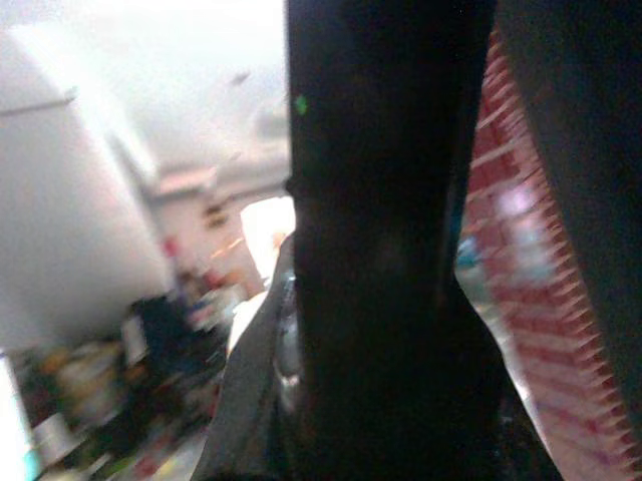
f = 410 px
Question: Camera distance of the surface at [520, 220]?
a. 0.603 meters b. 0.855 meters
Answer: a.

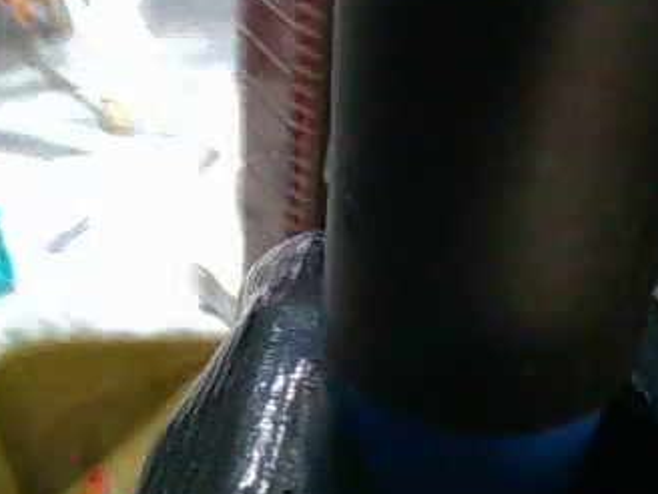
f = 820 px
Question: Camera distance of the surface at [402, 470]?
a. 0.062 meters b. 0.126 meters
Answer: a.

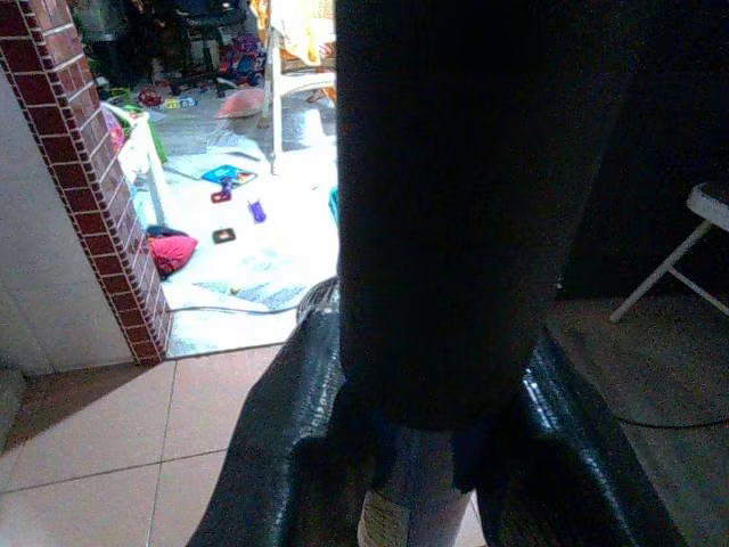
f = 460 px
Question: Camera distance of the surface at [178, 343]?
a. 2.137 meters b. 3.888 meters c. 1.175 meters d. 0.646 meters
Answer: c.

